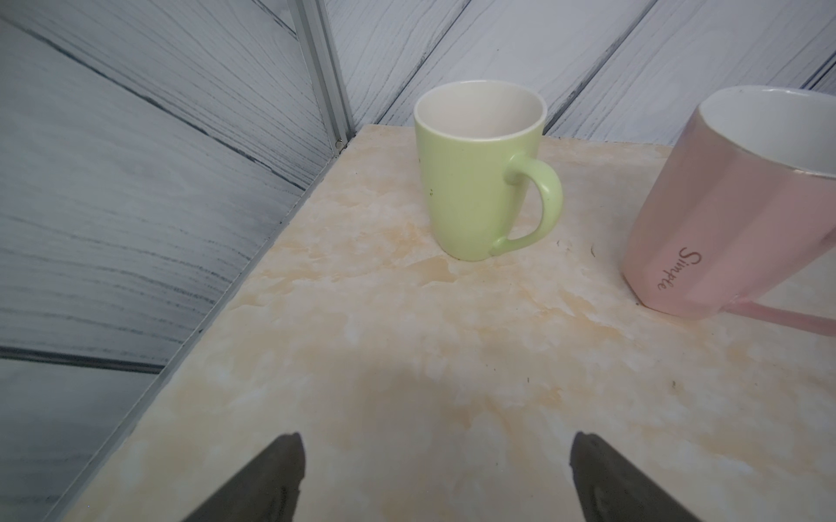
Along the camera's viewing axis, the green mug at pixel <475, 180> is 17 centimeters out.
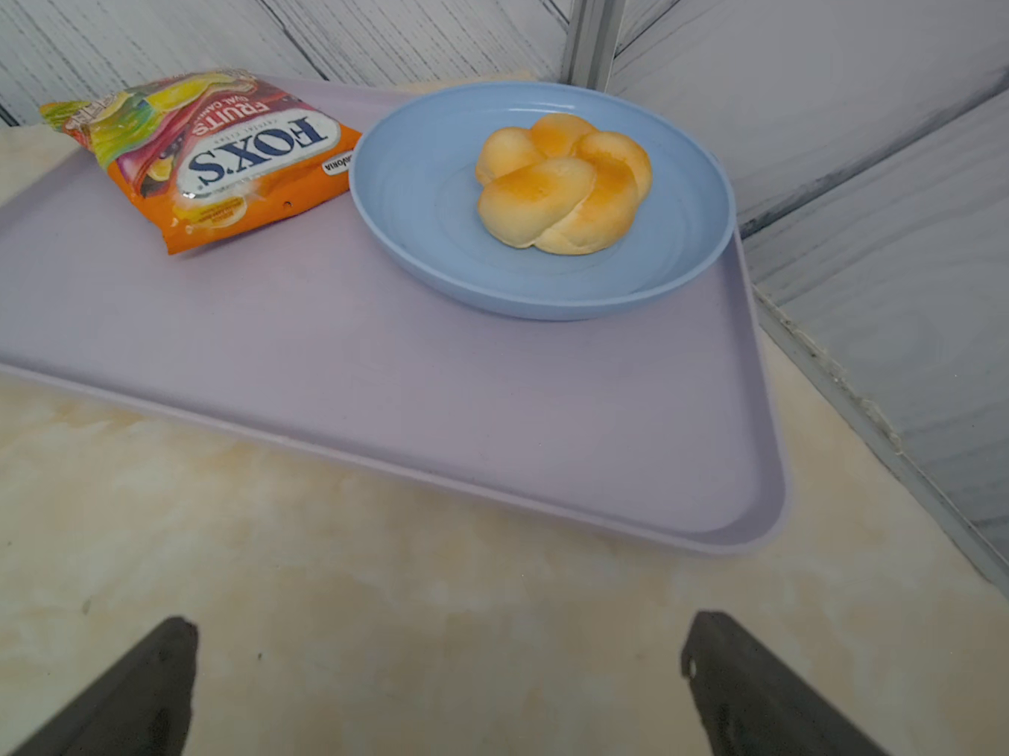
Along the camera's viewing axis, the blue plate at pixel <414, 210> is 25 centimeters out.
